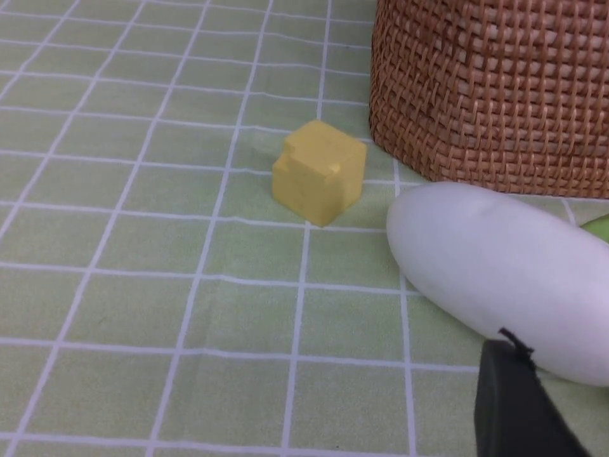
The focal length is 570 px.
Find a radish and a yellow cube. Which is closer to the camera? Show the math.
Radish: pixel (507, 265), depth ≈ 21.5 cm
Yellow cube: pixel (318, 169), depth ≈ 26.5 cm
Depths: 21.5 < 26.5
Closer: radish
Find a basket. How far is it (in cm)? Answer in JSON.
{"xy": [549, 97], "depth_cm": 27.5}
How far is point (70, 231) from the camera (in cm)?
27.1
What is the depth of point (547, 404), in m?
0.088
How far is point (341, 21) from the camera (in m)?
0.453
